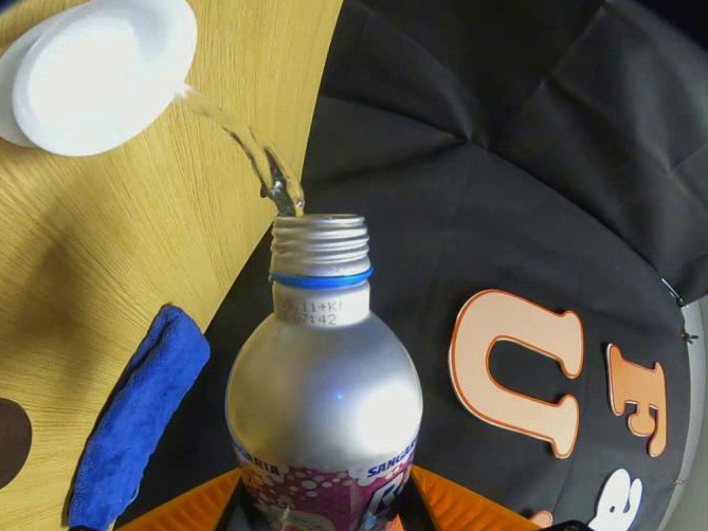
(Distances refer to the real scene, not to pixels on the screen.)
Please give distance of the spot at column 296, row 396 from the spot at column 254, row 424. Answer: About 0.017m
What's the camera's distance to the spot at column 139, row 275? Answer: About 0.234m
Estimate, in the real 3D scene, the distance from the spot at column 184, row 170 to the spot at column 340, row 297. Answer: About 0.234m
